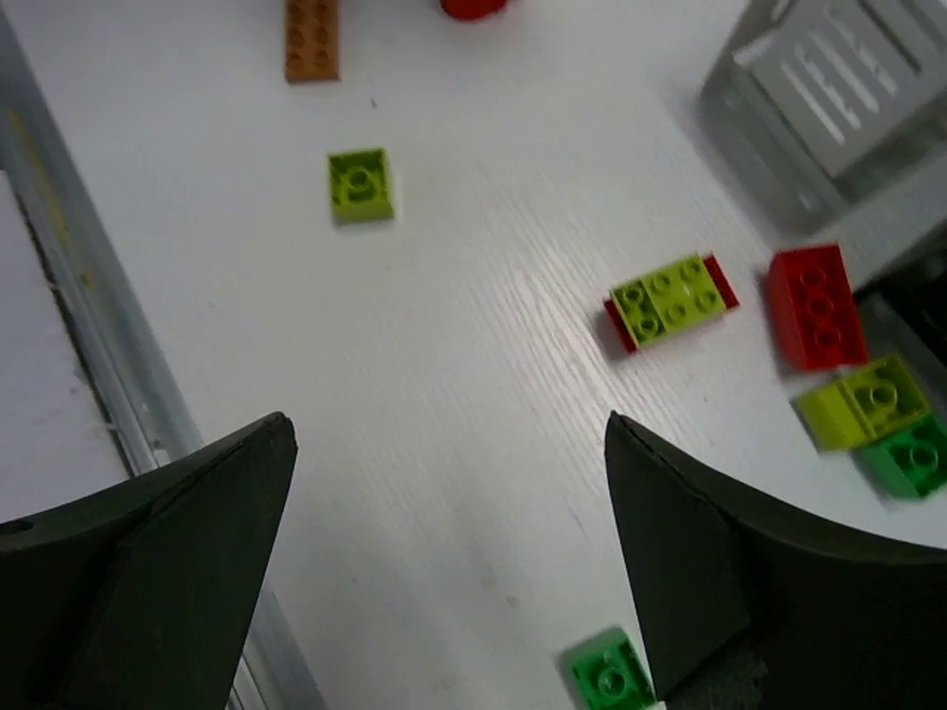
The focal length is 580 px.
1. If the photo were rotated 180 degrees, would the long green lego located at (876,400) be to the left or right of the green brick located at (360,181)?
Left
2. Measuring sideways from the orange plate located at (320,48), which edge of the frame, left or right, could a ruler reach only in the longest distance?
Right
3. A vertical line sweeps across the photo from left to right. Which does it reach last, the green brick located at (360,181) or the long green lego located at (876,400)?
The long green lego
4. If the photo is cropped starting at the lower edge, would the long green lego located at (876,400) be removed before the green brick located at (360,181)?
Yes
